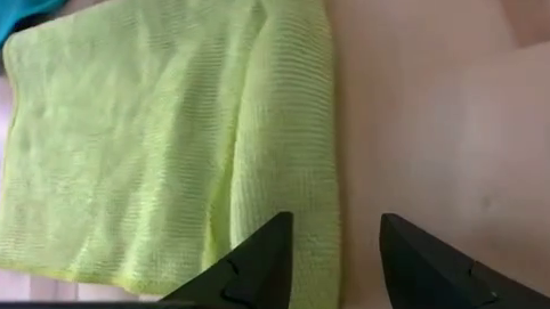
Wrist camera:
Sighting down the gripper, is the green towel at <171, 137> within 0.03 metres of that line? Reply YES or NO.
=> NO
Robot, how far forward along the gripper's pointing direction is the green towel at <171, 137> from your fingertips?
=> 6.2 centimetres forward.
